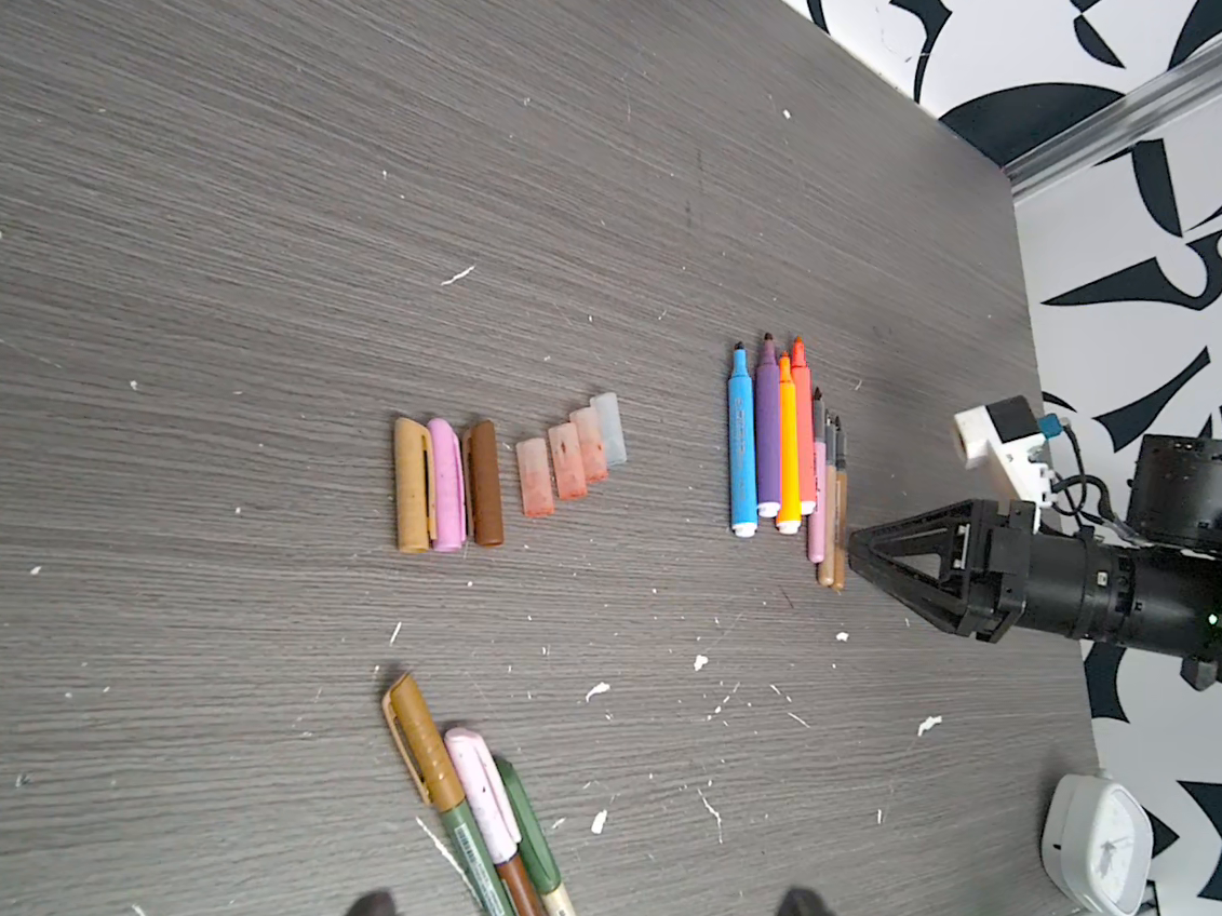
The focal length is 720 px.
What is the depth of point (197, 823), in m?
0.27
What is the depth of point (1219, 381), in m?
0.70
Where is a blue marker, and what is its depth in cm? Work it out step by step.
Location: (739, 375)
Opposite edges: (739, 344), (744, 537)
Apparent size = sqrt((744 - 739)**2 + (537 - 344)**2) = 193 px
Physical size ~ 12.3 cm
Distance from the camera = focal length * physical size / apparent size = 720 * 12.3 / 193 = 45.9 cm
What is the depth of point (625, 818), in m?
0.38
